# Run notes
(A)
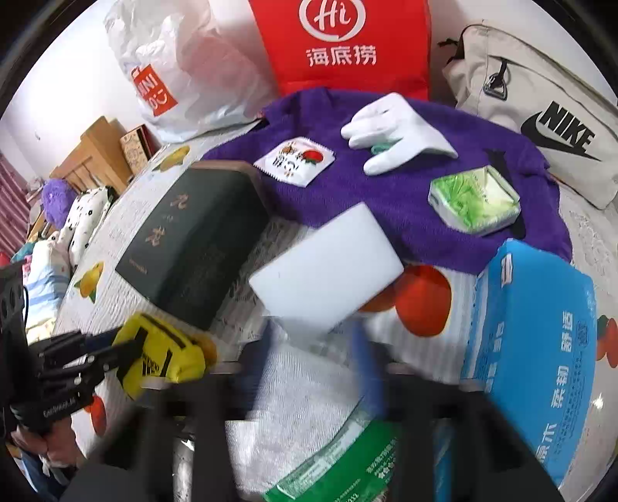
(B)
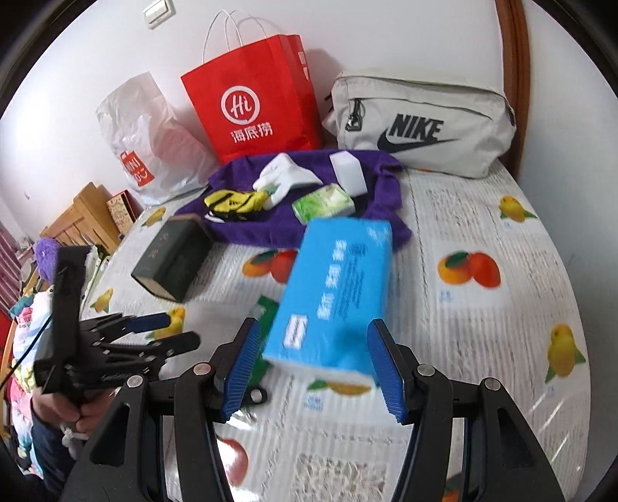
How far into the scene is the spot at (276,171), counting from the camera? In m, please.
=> 0.383
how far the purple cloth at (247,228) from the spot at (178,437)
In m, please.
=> 0.287
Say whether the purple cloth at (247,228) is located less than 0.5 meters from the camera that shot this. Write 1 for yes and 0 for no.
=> 1
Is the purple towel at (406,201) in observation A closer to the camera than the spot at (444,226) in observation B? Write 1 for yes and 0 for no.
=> 1
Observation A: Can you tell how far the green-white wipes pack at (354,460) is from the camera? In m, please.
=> 0.101
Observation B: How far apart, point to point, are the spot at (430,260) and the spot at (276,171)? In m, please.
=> 0.284
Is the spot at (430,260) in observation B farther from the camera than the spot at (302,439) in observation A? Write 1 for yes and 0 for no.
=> 1
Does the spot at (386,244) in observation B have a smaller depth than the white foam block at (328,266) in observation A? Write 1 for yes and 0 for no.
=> 0
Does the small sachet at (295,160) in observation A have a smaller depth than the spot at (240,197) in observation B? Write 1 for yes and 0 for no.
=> 1
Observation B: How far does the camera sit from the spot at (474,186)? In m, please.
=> 0.324
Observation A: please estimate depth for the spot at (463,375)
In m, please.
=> 0.113
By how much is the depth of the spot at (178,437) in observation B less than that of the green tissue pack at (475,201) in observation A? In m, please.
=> 0.106
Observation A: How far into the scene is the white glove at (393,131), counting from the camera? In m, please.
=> 0.197
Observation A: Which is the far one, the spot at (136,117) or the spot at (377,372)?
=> spot at (136,117)
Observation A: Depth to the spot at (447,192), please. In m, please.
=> 0.158
